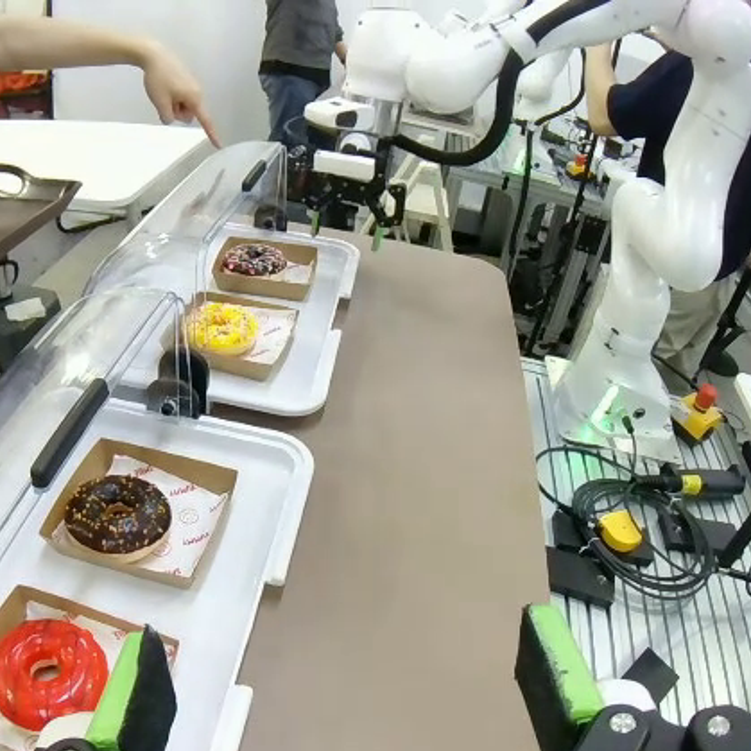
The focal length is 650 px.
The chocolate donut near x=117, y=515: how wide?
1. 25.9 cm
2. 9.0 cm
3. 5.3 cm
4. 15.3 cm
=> 2
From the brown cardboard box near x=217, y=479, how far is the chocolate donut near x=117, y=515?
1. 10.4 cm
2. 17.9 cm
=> 1
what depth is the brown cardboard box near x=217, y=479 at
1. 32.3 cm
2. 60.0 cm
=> 2
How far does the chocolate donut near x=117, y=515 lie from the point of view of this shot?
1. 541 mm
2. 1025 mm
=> 1
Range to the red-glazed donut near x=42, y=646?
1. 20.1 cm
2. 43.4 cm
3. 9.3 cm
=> 2
